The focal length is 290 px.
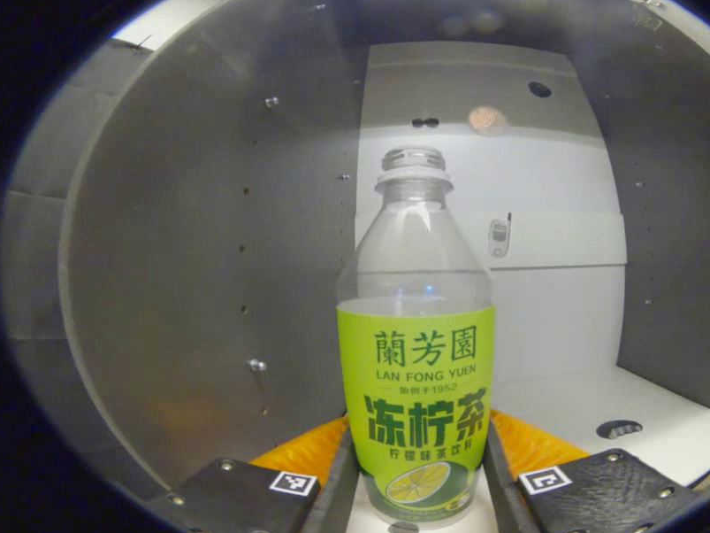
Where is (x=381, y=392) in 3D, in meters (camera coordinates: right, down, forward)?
(0.007, 0.047, 0.085)

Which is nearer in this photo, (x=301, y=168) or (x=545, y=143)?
(x=301, y=168)

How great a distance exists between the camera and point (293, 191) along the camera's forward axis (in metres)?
0.194

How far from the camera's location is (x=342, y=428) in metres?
0.119

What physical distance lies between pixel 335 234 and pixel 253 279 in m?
0.138

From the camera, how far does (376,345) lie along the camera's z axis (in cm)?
8.5

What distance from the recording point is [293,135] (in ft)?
0.610

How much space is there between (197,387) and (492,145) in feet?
1.309

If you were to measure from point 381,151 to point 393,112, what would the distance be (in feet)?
0.257

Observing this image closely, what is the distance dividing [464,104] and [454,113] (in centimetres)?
2.7

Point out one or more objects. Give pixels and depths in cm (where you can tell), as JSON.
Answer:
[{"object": "white shelf floor", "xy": [644, 421]}, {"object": "bottle", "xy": [416, 341], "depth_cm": 8.0}, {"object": "white back panel", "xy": [553, 207], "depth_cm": 28.6}]

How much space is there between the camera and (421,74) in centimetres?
33.3

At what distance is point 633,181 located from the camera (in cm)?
21.5

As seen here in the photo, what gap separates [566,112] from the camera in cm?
27.9

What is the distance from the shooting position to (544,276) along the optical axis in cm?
28.9

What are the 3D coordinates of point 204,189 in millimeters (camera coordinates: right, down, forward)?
(-70, -38, 111)

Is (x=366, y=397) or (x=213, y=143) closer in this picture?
(x=366, y=397)
